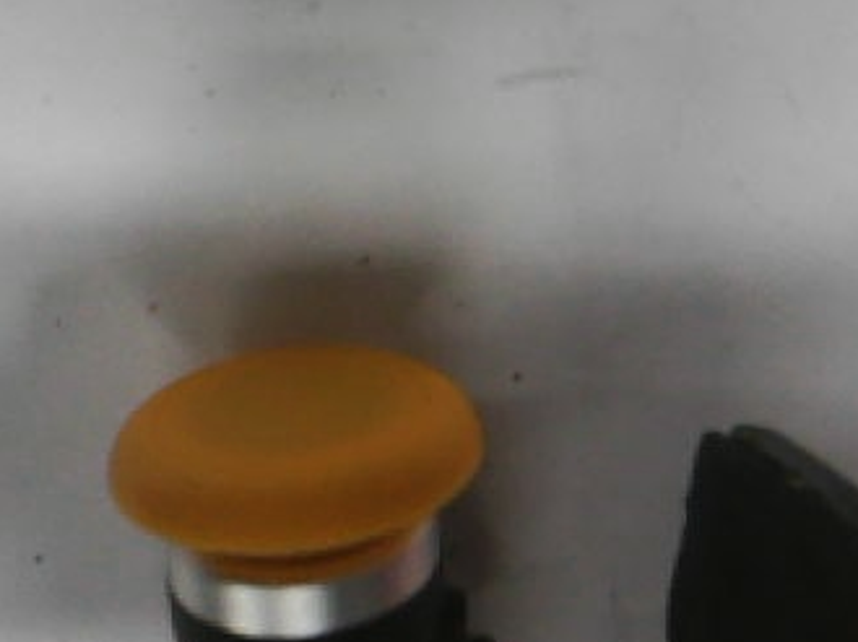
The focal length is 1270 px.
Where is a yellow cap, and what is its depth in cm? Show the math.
Pixel: (284, 453)
Endpoints: (113, 453), (482, 453)
Size in pixels = 482 − 113 = 369 px
True size ≈ 3.7 cm
Distance from the camera = focal length × true size ÷ size in pixels = 1270 × 3.7 ÷ 369 = 12.7 cm
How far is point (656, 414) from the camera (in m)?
0.153
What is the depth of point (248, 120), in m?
0.145
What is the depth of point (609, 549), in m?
0.156
